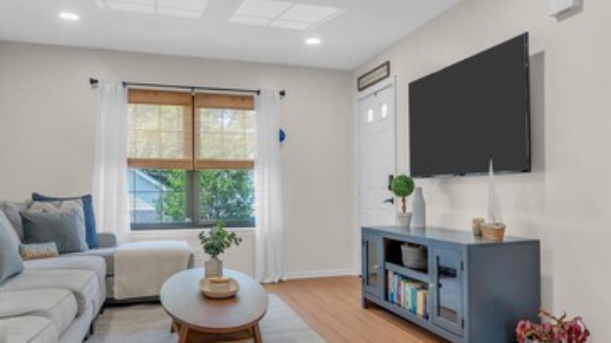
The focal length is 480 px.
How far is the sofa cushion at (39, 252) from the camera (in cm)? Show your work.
Edges: (19, 252), (58, 249)
Real size ≈ 30.8 cm
Size in pixels = sqrt((58 - 19)^2 + (252 - 249)^2) = 39 px
Distance = focal length * real size / size in pixels = 480 * 30.8 / 39 = 379.1 cm
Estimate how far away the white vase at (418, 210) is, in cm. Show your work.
Edges: (418, 186), (418, 229)
Real size ≈ 34.9 cm
Size in pixels = 229 - 186 = 43 px
Distance = focal length * real size / size in pixels = 480 * 34.9 / 43 = 389.6 cm
